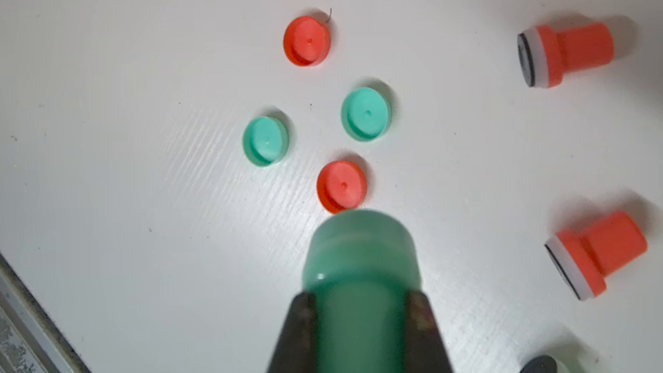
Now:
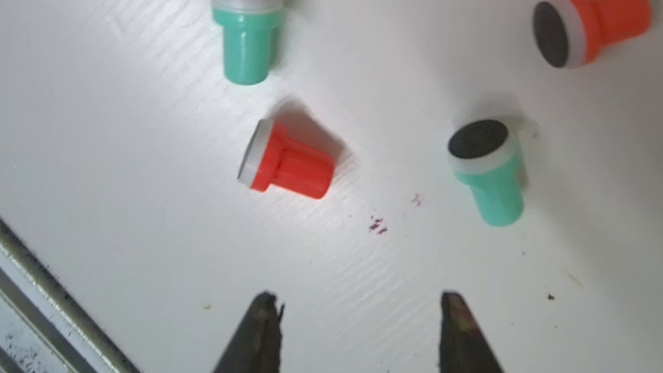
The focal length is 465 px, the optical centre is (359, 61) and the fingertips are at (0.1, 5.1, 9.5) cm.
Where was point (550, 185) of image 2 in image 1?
out of view
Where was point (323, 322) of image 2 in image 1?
out of view
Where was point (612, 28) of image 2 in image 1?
[607, 259]
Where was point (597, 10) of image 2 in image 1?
[588, 247]
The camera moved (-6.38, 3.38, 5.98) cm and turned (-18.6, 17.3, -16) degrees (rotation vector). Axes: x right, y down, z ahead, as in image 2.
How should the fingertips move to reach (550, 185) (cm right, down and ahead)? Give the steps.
In image 1: out of view, so can't triangulate
Depth by eye ≈ 19.2 cm
Right of the camera ≈ 7.9 cm
Down from the camera ≈ 4.8 cm
Offset = (right, down, depth) - fingertips = (7.9, 4.8, 19.2) - (0.1, 5.1, 9.5) = (7.8, -0.3, 9.7) cm
Is that point where the fingertips would close? no
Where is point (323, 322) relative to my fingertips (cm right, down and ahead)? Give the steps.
In image 1: out of view, so can't triangulate
Depth by eye ≈ 21.1 cm
Right of the camera ≈ -1.6 cm
Down from the camera ≈ 11.0 cm
Offset = (right, down, depth) - fingertips = (-1.6, 11.0, 21.1) - (0.1, 5.1, 9.5) = (-1.7, 5.9, 11.6) cm
Is that point where the fingertips would close? no
